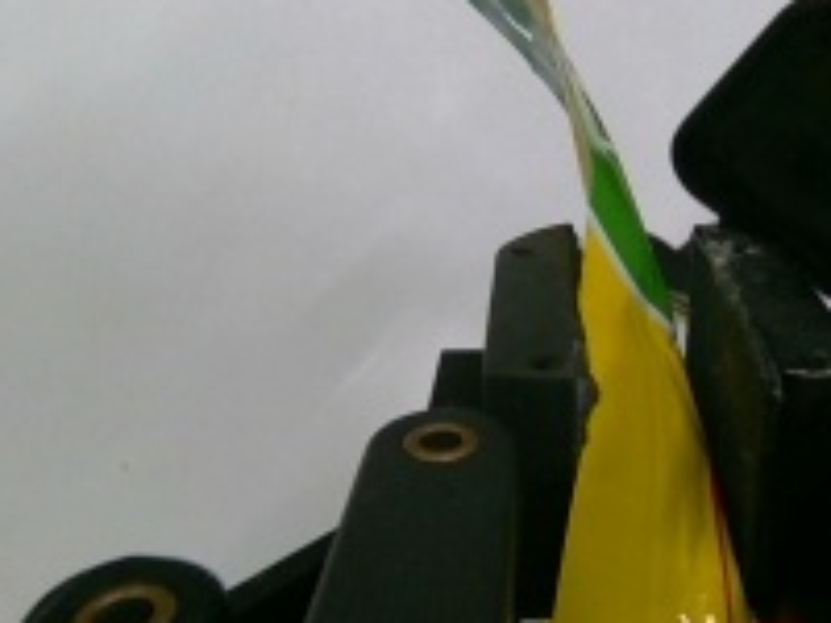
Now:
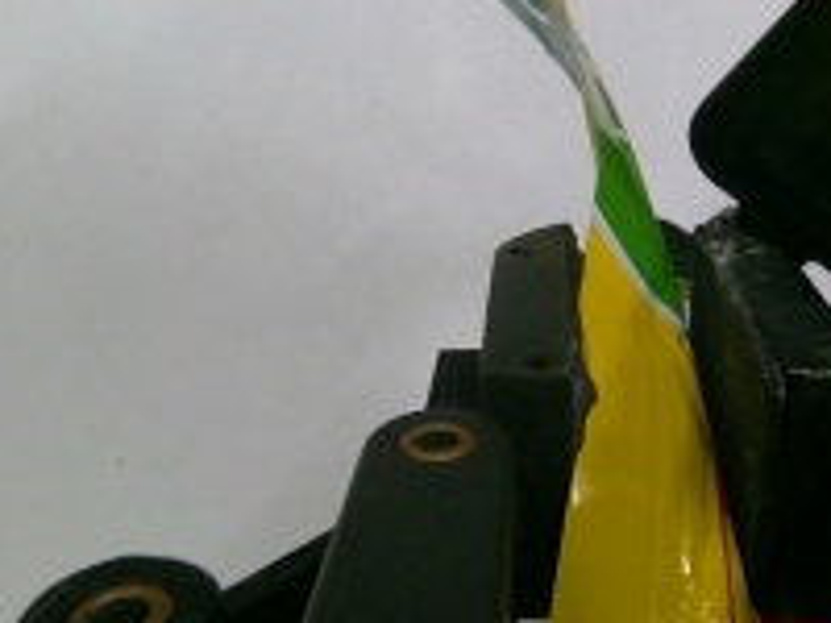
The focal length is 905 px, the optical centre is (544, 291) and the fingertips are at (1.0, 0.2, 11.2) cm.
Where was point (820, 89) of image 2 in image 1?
[792, 106]
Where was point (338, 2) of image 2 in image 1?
[335, 29]
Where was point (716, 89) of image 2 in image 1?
[697, 107]
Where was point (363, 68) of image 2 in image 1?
[359, 92]
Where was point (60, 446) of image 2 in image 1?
[66, 452]
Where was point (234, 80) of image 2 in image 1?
[236, 103]
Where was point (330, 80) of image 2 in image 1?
[327, 104]
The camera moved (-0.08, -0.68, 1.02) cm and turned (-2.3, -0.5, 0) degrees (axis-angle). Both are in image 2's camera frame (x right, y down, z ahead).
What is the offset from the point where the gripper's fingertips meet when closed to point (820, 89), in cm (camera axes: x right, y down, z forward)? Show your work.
Same point in image 1: (792, 106)
Lens distortion: small, but the parallax is too slight for a reliable depth
Estimated depth ≈ 19.2 cm
Right of the camera = (x − centre x) × depth ÷ focal length = (820 − 544) × 19.2 ÷ 905 = 5.9 cm
Down from the camera = (y − centre y) × depth ÷ focal length = (89 − 291) × 19.2 ÷ 905 = -4.3 cm
Offset = (right, down, depth) − fingertips = (5.9, -4.3, 19.2) − (1.0, 0.2, 11.2) = (4.9, -4.5, 8.0) cm
Would the fingertips close on that exact spot? no
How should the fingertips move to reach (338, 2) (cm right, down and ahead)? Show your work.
Same point in image 1: (335, 29)
Lens distortion: small, but the parallax is too slight for a reliable depth
Estimated depth ≈ 31.0 cm
Right of the camera = (x − centre x) × depth ÷ focal length = (338 − 544) × 31.0 ÷ 905 = -7.1 cm
Down from the camera = (y − centre y) × depth ÷ focal length = (2 − 291) × 31.0 ÷ 905 = -9.9 cm
Offset = (right, down, depth) − fingertips = (-7.1, -9.9, 31.0) − (1.0, 0.2, 11.2) = (-8.1, -10.1, 19.8) cm
Would the fingertips close on that exact spot? no
